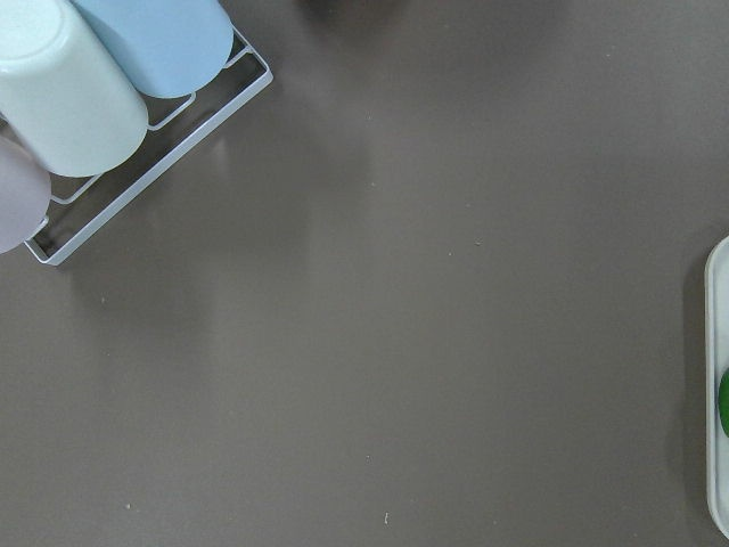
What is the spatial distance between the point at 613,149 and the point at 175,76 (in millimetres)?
310

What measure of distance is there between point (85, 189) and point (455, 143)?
0.945 feet

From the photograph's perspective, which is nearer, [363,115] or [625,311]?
[625,311]

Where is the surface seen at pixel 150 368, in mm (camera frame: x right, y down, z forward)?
(-160, 69, 396)

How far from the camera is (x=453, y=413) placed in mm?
381

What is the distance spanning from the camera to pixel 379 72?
1.351 ft

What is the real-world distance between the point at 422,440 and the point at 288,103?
10.78 inches

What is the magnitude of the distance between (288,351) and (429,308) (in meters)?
0.109

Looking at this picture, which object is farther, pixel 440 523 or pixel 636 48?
pixel 636 48

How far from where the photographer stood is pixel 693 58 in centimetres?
40.0

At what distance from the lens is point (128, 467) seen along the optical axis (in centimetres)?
38.9

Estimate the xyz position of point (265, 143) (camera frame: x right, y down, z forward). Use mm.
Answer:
(-77, -104, 411)

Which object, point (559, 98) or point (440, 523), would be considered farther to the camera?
point (559, 98)

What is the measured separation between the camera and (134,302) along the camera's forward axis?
1.320 feet

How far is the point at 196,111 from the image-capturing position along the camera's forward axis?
0.415 m

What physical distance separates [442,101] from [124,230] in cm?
26.4

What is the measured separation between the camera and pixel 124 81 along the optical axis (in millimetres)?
310

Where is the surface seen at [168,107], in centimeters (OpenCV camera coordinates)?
(-15.5, -13.3, 41.6)

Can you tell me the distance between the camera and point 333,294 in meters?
0.395

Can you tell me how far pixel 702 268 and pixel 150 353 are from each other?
1.345ft

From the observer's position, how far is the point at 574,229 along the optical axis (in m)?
0.390
